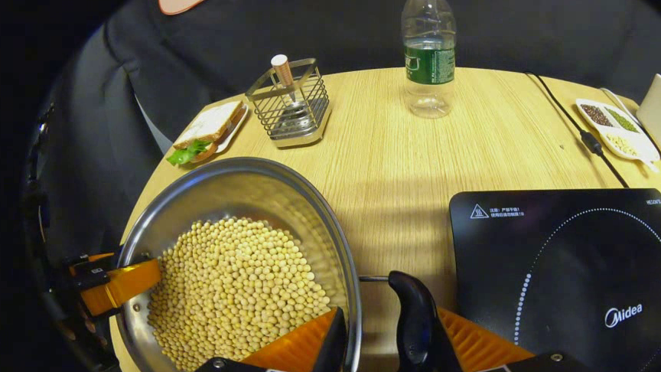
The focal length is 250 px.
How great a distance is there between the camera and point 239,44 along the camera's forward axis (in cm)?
49.8

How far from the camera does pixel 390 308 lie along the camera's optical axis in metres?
0.17

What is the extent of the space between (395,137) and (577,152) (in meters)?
0.27

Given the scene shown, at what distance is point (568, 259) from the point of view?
0.10m

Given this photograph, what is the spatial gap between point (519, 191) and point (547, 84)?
0.40 metres

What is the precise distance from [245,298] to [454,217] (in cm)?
19.1

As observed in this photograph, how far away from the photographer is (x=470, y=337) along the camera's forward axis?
7.8 cm

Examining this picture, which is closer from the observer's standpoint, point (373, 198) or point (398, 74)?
point (373, 198)

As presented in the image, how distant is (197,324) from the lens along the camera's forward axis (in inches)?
7.08

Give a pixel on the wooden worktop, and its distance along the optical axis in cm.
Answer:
(411, 155), 28.0 cm

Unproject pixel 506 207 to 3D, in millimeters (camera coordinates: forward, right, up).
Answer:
(147, 130, -16)

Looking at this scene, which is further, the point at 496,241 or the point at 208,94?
the point at 208,94

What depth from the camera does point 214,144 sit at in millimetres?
378

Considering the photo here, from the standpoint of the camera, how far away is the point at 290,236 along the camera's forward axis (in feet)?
0.71

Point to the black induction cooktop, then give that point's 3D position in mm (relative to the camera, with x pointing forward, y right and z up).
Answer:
(571,270), at (94, 161, -63)

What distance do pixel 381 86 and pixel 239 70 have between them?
415 millimetres

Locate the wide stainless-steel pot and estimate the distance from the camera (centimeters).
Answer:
(235, 262), 21.5 centimeters

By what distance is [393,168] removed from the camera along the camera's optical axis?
274mm

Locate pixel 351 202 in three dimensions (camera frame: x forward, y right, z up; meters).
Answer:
(0.259, 0.022, -0.020)

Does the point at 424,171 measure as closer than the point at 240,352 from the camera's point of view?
No
